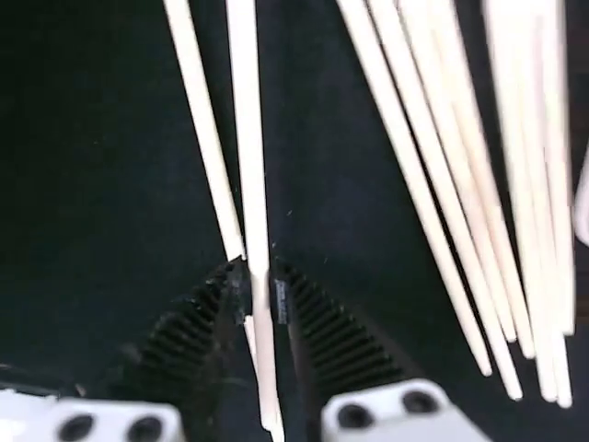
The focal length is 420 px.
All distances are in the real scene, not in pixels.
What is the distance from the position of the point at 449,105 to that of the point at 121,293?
12.7 centimetres

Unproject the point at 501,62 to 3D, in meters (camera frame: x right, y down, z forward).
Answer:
(0.062, -0.045, 0.123)

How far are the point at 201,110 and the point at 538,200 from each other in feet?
0.378

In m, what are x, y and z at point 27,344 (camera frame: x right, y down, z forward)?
(-0.098, 0.049, 0.157)

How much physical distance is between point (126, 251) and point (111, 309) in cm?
2.5

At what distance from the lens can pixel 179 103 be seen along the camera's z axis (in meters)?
0.125

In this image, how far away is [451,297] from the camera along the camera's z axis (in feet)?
0.518

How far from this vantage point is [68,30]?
11.6cm

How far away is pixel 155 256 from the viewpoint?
0.477ft

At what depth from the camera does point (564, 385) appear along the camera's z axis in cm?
17.8

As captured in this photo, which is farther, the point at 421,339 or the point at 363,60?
the point at 421,339

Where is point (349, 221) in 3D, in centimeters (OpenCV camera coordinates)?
(2.1, 0.2, 14.4)

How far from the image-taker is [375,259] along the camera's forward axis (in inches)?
5.93

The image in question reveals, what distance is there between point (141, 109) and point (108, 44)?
0.062ft

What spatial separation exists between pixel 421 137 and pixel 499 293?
0.070 m

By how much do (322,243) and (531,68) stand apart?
0.083 m

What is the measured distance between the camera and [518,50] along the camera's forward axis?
0.121 m

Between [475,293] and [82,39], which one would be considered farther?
[475,293]

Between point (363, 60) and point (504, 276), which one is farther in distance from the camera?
point (504, 276)

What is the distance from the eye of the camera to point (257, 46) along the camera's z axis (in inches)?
4.72

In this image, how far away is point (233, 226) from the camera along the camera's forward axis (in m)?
0.141
